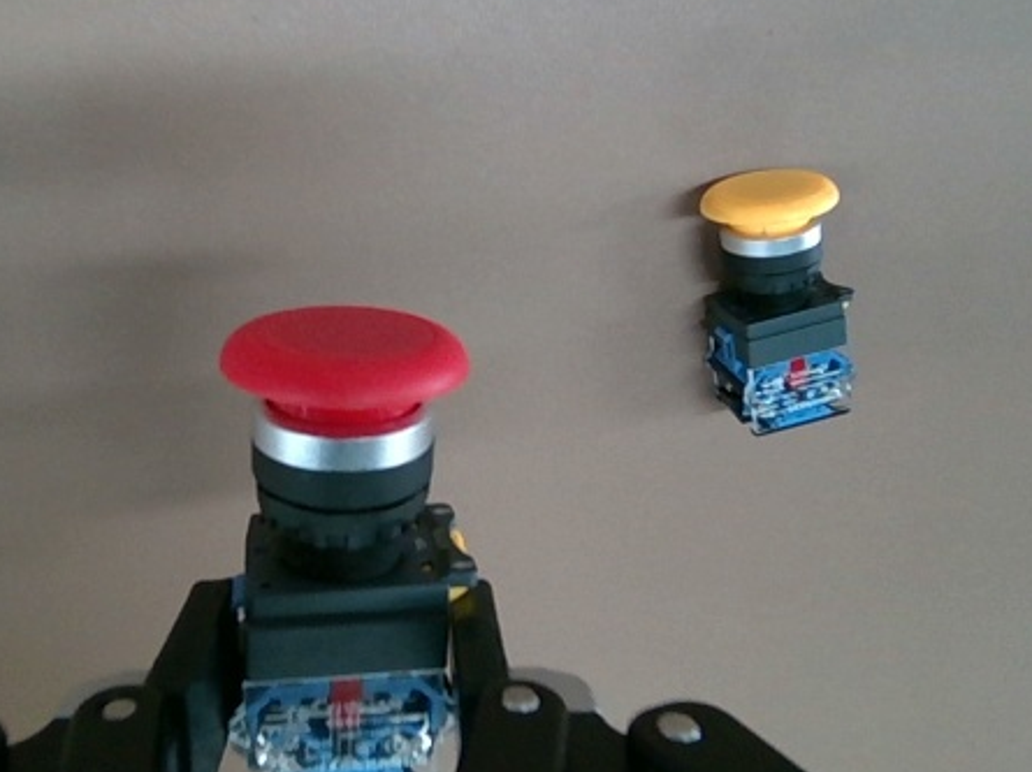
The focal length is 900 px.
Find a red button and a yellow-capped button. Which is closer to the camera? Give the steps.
Red button: pixel (344, 372), depth ~ 13.1 cm
Yellow-capped button: pixel (768, 202), depth ~ 26.2 cm
Comparison: 13.1 < 26.2
Closer to the camera: red button
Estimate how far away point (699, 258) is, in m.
0.293
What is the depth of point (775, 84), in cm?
27.8
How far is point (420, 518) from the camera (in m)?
0.158
